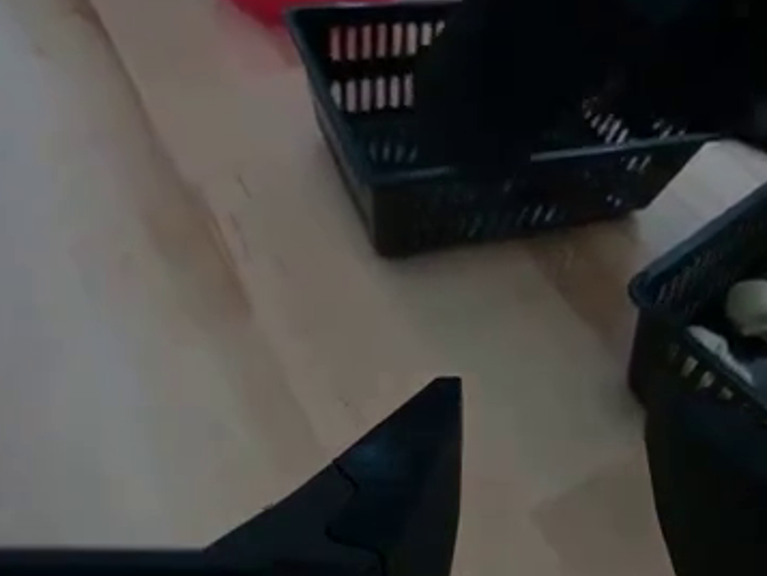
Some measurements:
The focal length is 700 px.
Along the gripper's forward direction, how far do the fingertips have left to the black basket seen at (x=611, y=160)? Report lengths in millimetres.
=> 168 millimetres
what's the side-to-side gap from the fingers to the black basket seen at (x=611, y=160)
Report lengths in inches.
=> 1.4 inches right
